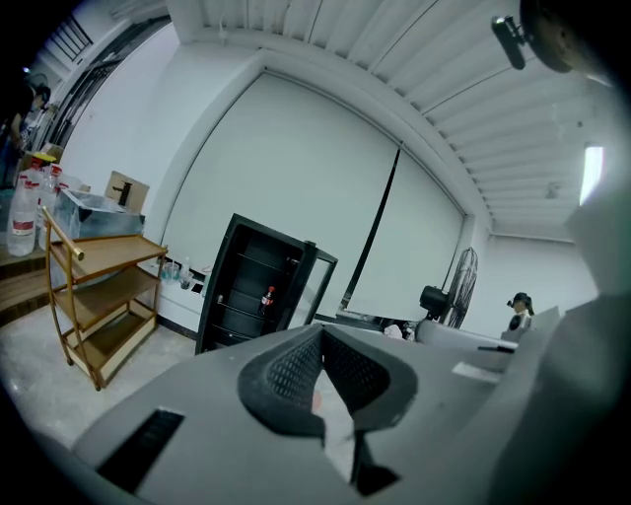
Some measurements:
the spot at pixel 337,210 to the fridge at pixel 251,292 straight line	0.96 m
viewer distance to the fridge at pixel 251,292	0.90 m
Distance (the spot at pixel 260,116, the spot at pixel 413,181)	1.79 m
